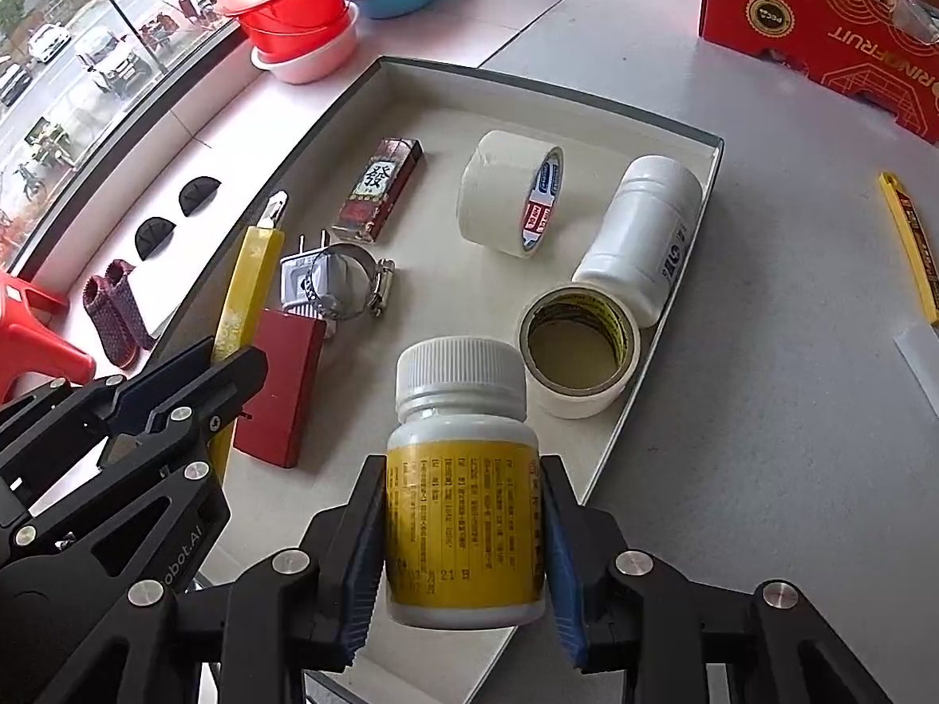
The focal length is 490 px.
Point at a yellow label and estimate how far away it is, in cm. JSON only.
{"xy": [465, 505], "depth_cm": 9.1}
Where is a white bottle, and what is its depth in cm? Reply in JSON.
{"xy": [633, 261], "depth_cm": 17.7}
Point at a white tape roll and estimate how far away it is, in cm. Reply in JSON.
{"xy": [509, 188], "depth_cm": 18.4}
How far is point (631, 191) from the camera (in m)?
0.191
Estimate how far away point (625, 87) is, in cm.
26.7
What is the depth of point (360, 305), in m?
0.225
